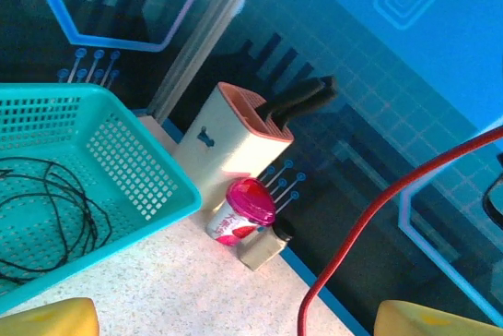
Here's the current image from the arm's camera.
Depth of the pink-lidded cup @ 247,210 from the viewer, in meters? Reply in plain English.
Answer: The pink-lidded cup @ 247,210 has a depth from the camera of 0.587 m.
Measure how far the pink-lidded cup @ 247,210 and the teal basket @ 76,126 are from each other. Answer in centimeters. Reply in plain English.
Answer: From the pink-lidded cup @ 247,210 to the teal basket @ 76,126 it is 30.5 cm.
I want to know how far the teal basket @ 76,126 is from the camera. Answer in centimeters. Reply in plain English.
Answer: Along the camera's viewing axis, the teal basket @ 76,126 is 56.7 cm out.
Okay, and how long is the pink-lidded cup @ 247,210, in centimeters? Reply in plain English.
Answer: The span of the pink-lidded cup @ 247,210 along its longest direction is 12.9 cm.
